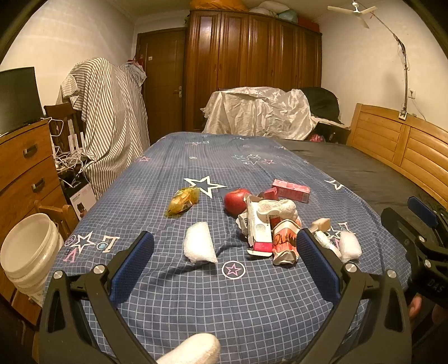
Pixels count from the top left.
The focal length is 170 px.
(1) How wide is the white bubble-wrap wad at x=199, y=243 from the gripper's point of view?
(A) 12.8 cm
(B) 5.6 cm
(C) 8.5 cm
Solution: (B)
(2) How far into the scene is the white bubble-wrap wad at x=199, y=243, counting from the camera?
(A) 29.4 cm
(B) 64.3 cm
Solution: (A)
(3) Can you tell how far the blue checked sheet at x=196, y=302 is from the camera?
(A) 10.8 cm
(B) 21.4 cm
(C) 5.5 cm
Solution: (B)
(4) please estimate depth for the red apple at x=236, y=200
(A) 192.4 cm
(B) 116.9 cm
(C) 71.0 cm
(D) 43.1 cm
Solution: (D)
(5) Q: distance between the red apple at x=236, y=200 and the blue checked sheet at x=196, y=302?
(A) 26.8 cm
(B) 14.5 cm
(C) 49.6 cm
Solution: (A)
